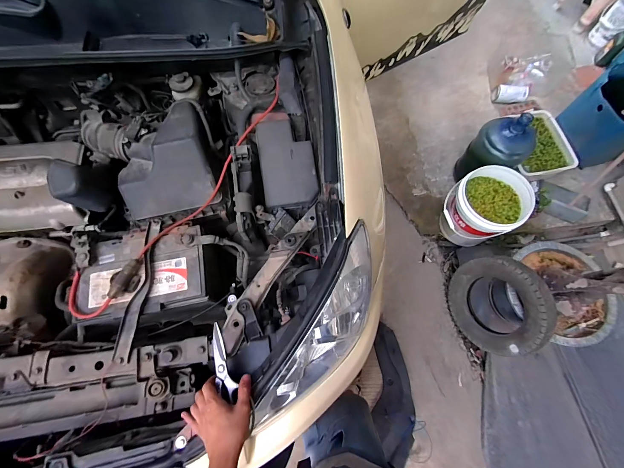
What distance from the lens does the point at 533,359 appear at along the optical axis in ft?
4.689

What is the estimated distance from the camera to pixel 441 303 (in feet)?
4.943

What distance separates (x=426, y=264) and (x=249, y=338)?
129.0 centimetres

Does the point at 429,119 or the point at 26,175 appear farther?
the point at 429,119

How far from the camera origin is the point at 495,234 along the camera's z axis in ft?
4.317

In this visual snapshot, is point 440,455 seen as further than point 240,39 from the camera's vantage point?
Yes

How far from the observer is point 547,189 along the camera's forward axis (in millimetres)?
1614

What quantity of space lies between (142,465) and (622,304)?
2379 mm

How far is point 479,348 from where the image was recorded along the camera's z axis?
136.6 cm

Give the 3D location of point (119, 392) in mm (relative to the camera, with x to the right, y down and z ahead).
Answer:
(-400, 329, 577)

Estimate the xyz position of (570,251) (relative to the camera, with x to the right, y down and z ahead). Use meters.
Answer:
(1.219, 0.083, 1.305)

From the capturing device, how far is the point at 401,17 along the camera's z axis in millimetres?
1297

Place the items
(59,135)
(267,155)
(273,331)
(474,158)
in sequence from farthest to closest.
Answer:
1. (474,158)
2. (59,135)
3. (267,155)
4. (273,331)

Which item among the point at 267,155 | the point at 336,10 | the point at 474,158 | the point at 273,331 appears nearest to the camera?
the point at 273,331

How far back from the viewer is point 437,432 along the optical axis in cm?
127.2

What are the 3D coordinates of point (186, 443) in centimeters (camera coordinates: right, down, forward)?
(-22.2, 37.2, 49.3)

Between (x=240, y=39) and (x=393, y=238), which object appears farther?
(x=393, y=238)

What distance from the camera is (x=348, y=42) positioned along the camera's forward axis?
0.821 m

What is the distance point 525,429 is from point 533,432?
4.2cm

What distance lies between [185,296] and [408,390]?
121.6cm

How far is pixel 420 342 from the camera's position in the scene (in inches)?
55.96

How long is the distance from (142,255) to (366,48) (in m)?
1.358

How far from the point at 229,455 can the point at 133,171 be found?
588mm
